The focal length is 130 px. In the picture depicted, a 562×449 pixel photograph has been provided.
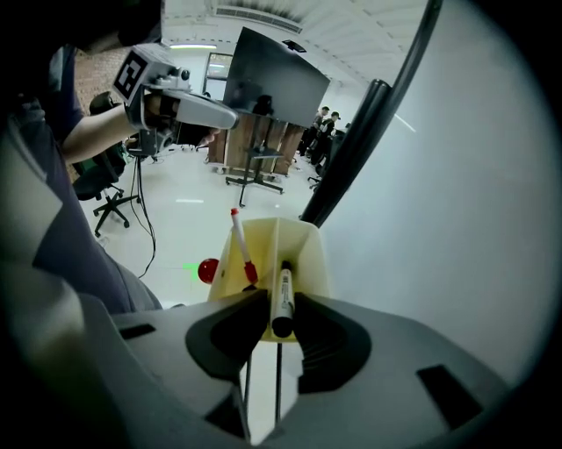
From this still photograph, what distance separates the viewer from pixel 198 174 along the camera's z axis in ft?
6.083

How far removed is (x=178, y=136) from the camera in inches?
6.60

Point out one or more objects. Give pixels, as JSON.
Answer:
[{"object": "whiteboard", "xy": [439, 193]}]

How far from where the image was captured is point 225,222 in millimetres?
1431

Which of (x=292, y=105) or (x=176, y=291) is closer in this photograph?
(x=176, y=291)

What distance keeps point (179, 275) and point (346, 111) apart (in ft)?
16.385

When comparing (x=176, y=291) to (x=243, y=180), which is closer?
(x=176, y=291)

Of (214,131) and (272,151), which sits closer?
(214,131)

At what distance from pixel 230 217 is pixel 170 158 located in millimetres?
1980

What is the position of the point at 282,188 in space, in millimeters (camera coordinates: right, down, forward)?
(55, -547, 2048)

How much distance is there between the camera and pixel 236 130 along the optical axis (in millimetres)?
1531

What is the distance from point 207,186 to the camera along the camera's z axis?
1739 mm

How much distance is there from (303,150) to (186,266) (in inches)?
164.13

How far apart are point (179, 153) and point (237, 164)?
1495mm

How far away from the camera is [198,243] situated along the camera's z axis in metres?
1.167

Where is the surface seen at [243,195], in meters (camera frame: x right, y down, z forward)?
(-0.492, -0.390, 1.813)

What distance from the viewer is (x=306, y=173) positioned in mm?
3068

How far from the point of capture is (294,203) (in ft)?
6.780
